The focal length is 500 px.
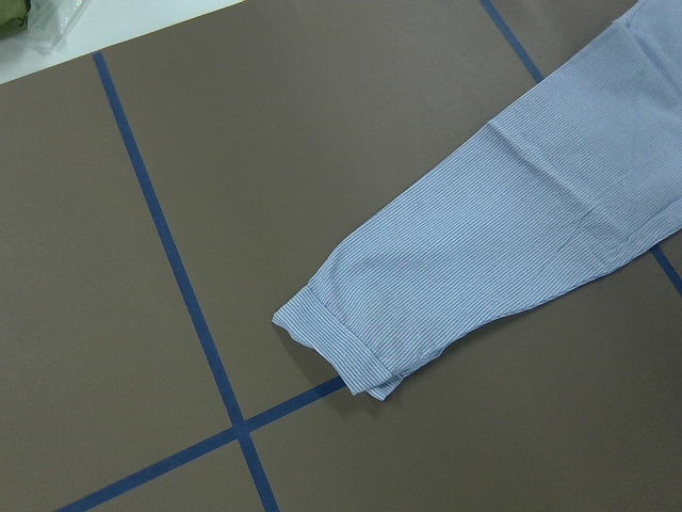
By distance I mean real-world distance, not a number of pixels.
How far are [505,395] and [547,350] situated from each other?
54mm

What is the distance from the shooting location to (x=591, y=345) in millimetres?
424

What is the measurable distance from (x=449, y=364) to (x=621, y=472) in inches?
6.20

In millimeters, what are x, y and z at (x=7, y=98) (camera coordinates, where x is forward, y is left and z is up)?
(480, 325, 156)

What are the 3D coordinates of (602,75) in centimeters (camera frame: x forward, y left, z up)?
(50.7, -26.8, 18.9)

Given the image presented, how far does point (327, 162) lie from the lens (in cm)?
47.0

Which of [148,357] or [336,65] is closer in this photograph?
[148,357]

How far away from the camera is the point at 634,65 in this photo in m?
0.508

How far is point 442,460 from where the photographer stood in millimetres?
392

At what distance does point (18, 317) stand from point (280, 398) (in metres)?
0.232

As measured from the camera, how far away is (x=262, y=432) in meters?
0.394

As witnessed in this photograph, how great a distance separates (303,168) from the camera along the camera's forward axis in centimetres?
46.7

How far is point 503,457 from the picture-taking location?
394 millimetres

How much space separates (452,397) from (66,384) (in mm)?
314

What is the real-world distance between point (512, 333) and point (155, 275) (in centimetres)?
31.2

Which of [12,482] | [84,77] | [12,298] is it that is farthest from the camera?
[84,77]

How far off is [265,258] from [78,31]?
0.440m

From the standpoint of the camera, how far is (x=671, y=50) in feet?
1.717

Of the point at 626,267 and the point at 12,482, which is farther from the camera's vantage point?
the point at 626,267

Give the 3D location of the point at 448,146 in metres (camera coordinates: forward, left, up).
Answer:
(0.480, -0.103, 0.109)

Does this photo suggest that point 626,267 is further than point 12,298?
Yes

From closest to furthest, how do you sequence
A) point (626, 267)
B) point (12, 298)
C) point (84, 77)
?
1. point (12, 298)
2. point (626, 267)
3. point (84, 77)

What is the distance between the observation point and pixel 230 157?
0.468 meters
